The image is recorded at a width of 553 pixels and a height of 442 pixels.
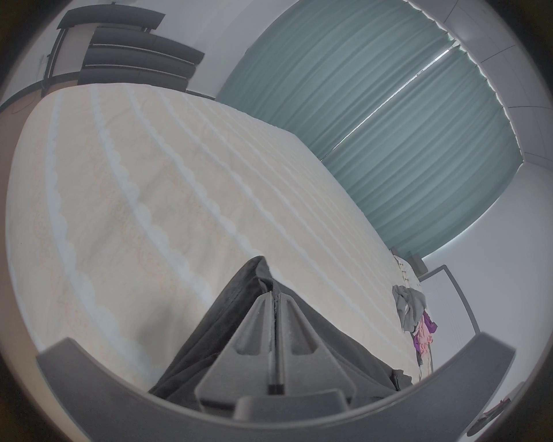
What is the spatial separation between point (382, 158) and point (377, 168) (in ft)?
0.351

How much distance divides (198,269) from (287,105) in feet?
6.121

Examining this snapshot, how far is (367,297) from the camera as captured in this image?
32.1cm

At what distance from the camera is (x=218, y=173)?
0.735 feet

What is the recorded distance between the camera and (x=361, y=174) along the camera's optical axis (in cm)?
137.2

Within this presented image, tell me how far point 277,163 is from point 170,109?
31.1 centimetres

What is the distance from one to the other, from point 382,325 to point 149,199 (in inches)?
21.51

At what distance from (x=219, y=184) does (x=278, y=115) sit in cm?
173.0

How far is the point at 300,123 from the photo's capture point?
1433mm

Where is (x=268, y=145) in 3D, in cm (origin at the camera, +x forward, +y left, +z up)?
(48.3, 2.7, 26.3)

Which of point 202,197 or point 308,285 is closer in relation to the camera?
point 202,197

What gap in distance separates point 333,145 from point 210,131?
144.9 centimetres

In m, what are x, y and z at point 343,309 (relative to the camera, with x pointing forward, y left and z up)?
(0.234, -0.123, -0.160)

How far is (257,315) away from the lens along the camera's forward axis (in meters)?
0.069

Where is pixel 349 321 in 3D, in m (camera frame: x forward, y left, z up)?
(0.221, -0.132, -0.181)

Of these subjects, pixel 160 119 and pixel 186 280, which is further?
pixel 160 119

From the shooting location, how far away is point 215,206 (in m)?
0.185

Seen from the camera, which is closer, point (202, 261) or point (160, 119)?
point (202, 261)

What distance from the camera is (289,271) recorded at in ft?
0.680

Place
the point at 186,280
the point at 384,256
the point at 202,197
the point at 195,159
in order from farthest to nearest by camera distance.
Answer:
the point at 384,256 → the point at 195,159 → the point at 202,197 → the point at 186,280

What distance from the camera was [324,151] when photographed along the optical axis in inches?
56.74

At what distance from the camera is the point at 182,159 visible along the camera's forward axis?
0.185m

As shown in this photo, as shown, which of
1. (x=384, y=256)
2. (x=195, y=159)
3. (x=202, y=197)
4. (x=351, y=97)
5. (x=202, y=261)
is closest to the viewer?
(x=202, y=261)
